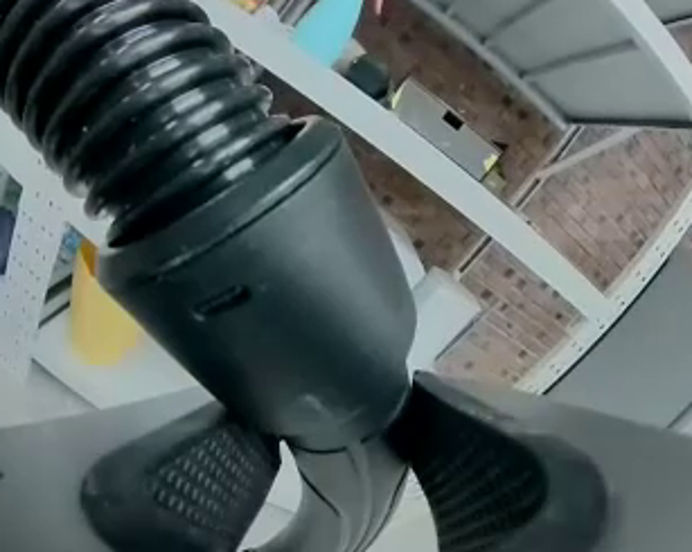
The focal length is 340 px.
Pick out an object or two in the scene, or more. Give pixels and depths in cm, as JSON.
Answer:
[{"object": "smooth cuff", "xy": [271, 300], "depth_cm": 6.7}]

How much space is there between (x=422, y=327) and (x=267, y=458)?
0.585 metres

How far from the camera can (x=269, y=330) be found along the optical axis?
0.231 feet

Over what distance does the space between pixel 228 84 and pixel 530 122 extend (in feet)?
4.215

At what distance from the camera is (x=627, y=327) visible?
1.258 m

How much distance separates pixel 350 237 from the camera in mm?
73

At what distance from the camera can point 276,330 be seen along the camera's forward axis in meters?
0.071

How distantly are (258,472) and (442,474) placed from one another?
0.058 m

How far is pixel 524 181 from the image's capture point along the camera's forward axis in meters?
1.131

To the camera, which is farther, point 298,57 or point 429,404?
point 298,57

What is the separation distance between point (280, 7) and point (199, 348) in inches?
43.92

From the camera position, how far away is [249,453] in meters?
0.100

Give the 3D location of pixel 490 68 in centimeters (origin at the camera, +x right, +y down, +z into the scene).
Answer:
(49.4, -68.3, 95.8)

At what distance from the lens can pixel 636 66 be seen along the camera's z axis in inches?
18.51

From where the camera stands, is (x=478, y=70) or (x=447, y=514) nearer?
(x=447, y=514)

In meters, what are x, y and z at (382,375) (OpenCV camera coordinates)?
(0.009, 0.027, 0.091)

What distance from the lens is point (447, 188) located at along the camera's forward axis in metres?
0.477

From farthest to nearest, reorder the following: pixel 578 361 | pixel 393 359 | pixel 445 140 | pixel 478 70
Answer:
pixel 578 361 → pixel 478 70 → pixel 445 140 → pixel 393 359
